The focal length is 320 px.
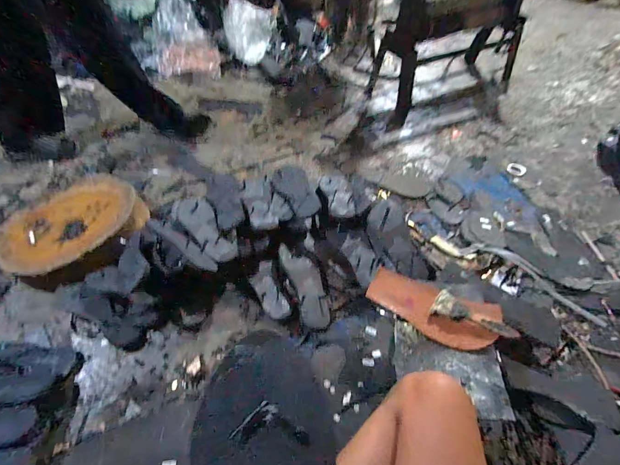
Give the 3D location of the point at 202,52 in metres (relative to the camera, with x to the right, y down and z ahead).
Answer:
(-0.496, -0.824, 1.478)

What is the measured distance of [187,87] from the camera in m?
1.440

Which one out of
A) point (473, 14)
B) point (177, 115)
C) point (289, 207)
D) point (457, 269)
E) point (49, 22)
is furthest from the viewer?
point (473, 14)

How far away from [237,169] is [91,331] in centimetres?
63.6

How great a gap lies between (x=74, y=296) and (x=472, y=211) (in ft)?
3.611

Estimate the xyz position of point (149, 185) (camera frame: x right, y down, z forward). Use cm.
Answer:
(-52.0, -14.9, 101.1)

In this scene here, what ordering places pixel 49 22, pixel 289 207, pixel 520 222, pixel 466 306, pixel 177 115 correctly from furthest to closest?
pixel 49 22, pixel 177 115, pixel 520 222, pixel 289 207, pixel 466 306

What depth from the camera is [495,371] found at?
0.571 meters

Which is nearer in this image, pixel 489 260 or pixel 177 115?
pixel 489 260

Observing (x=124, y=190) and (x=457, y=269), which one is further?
(x=124, y=190)

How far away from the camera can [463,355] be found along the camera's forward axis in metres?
0.598

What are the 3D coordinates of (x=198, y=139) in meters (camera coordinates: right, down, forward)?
(-0.414, -0.340, 1.172)

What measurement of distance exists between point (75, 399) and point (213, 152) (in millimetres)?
835

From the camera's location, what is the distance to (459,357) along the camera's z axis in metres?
0.597

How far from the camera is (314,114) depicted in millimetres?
1359

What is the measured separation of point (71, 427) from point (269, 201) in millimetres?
640

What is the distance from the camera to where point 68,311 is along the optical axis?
709 mm

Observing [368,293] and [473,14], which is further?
[473,14]

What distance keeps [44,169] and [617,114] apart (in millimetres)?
2158

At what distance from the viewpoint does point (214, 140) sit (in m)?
1.193

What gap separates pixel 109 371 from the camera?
2.134 feet

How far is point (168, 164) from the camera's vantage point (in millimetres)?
1112

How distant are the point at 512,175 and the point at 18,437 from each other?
143.5cm
